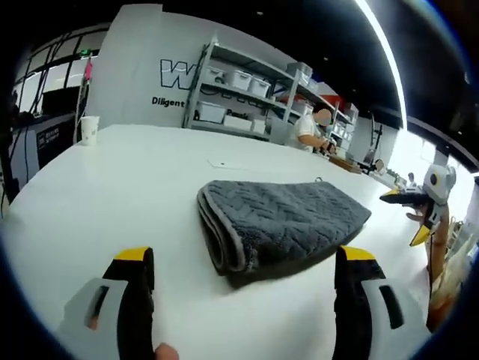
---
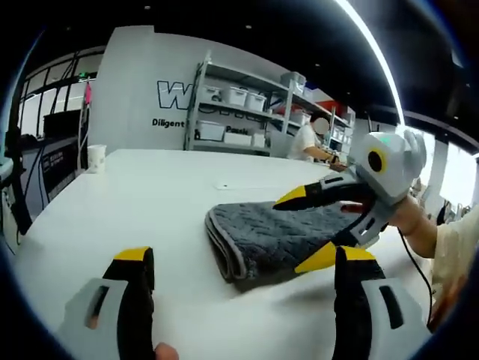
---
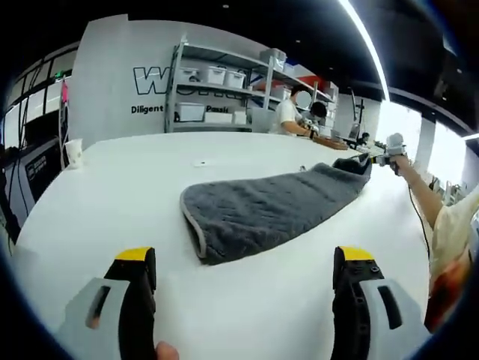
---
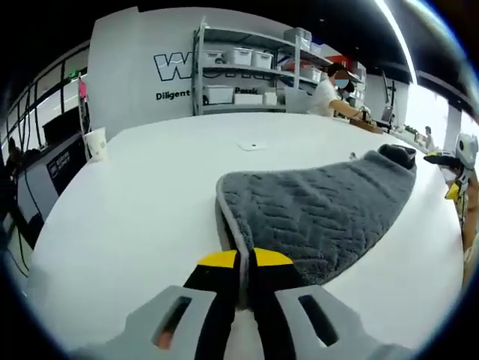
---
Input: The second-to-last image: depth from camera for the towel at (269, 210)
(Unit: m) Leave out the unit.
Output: 0.24
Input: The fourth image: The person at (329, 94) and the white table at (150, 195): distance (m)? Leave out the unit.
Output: 1.54
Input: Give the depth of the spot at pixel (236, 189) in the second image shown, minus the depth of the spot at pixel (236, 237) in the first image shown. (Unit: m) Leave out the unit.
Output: 0.32
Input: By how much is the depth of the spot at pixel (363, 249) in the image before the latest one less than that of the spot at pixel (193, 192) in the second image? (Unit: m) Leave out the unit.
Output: 0.21
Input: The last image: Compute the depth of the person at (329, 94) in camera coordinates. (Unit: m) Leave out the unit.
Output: 1.13
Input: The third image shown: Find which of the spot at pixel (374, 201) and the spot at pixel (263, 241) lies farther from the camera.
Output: spot at pixel (374, 201)
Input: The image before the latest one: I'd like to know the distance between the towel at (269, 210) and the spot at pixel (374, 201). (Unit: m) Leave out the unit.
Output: 0.34
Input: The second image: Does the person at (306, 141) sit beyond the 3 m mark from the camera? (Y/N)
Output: N
